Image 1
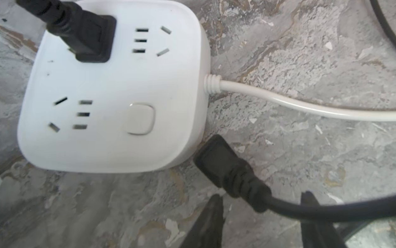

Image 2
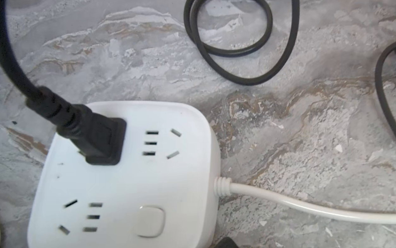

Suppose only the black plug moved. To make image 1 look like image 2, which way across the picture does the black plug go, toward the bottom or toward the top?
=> toward the bottom
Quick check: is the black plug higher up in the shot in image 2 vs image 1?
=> no
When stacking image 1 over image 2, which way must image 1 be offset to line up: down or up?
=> down
